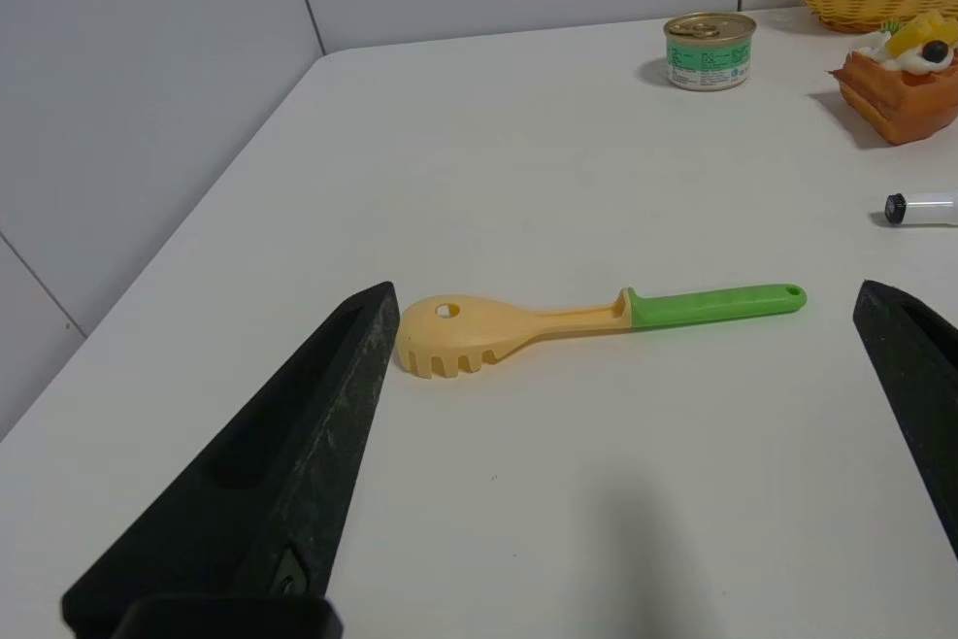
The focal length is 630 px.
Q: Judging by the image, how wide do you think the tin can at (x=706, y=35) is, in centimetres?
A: Around 6 cm.
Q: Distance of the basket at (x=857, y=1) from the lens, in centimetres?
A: Around 50 cm.
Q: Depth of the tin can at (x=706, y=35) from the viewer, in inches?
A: Around 18 in.
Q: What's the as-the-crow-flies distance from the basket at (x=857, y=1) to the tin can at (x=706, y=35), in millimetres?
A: Around 147 mm.
